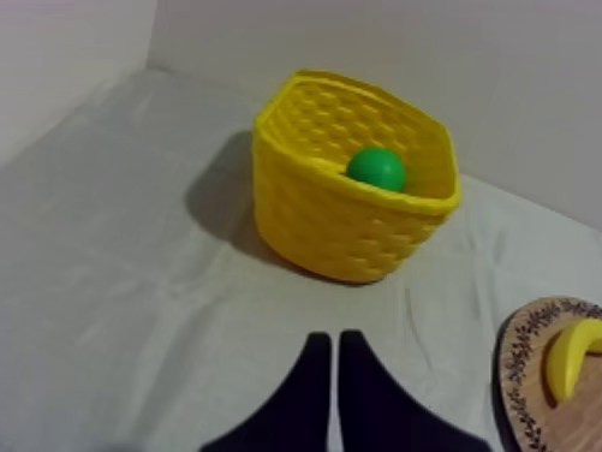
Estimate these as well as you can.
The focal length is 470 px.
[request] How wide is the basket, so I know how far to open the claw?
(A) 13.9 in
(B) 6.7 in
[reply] B
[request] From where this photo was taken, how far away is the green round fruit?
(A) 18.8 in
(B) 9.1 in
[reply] A
